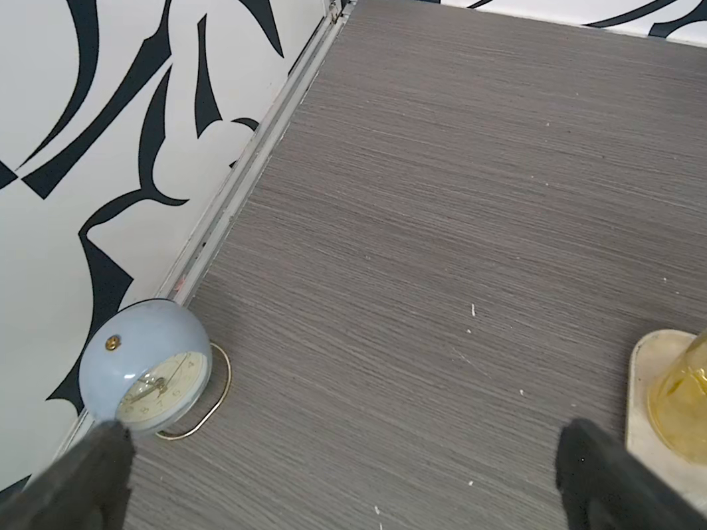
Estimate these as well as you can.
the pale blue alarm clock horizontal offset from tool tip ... left 12.2 cm
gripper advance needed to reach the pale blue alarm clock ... 15.9 cm
